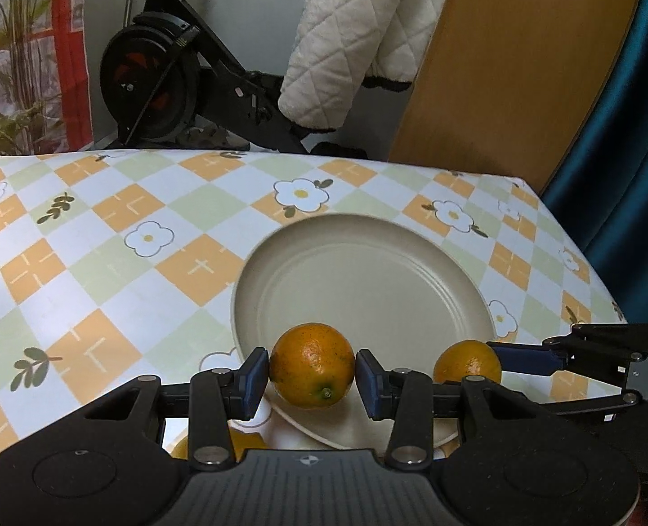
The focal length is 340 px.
Point (440, 31) vs point (67, 421): is the first one nearer the camera?
A) No B) Yes
A) No
How long would a straight line from point (184, 280) to point (440, 31) be?
A) 53cm B) 166cm C) 77cm D) 113cm
A) 53cm
In this picture, how far from the camera is point (435, 402)?
A) 10cm B) 6cm C) 4cm
A) 10cm
distance from camera to point (461, 255)?
A) 59cm B) 33cm
B) 33cm
